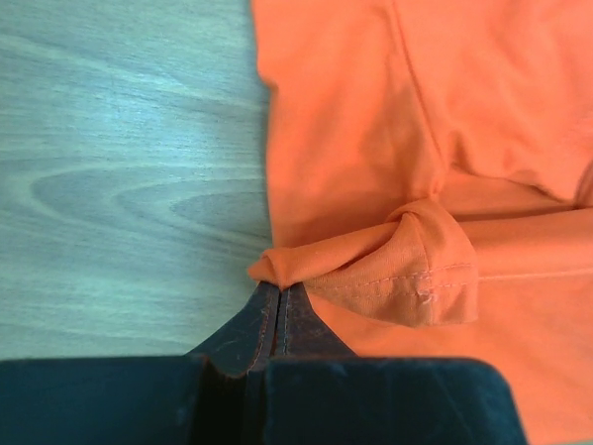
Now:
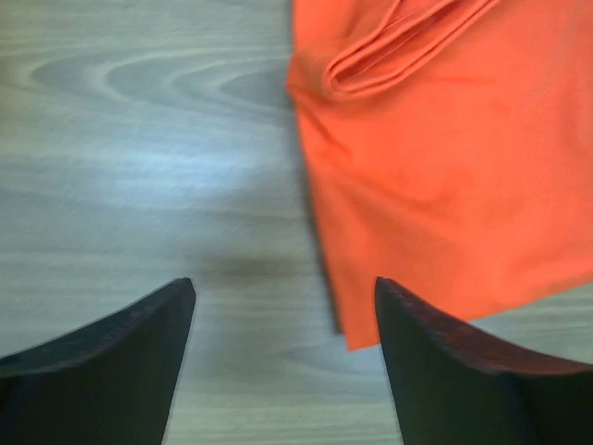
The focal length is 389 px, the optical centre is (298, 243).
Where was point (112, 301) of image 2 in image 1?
hidden
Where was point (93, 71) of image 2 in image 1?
[14, 181]
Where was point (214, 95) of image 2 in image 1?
[163, 217]
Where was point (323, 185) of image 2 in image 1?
hidden
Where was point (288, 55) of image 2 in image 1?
[255, 176]
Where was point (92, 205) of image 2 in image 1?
[14, 328]
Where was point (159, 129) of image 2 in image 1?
[96, 251]
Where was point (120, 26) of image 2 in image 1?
[49, 129]
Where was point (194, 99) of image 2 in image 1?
[139, 220]
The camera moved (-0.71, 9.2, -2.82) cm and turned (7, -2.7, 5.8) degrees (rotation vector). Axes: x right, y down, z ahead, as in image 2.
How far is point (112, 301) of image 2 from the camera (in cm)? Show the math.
Same point in image 1: hidden, so can't triangulate
Depth: about 20.8 cm
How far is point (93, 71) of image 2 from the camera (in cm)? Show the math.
Same point in image 1: (14, 181)
Lens distortion: small
Corrected for the turn = (14, 181) rotated by (-7, 2.7, -5.8) degrees = (41, 257)
Disparity in y = 257 - 71 = 186 px
Pixels from centre = 257 - 243 = 14 px
Depth = (focal length * move down - pixels from centre * move ahead) / disparity = (389 * 9.2 - 14 * (-2.82)) / 186 = (3578.8 - (-39.48)) / 186 = 3618.28 / 186 = 19.5 cm
